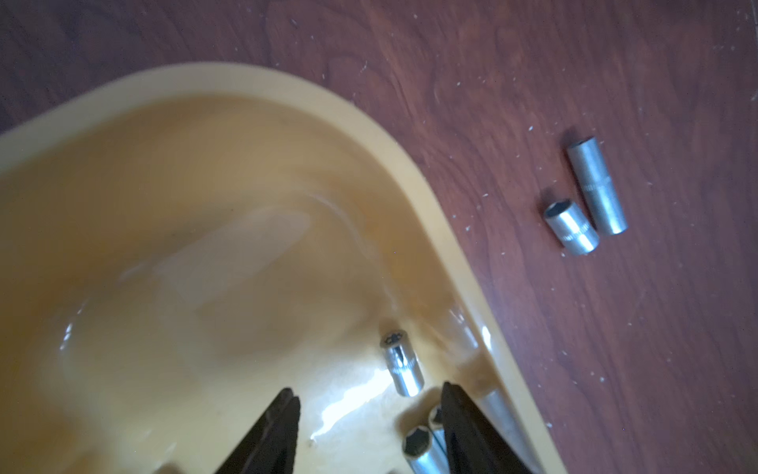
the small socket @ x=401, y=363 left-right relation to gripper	right
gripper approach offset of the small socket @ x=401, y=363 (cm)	2.5
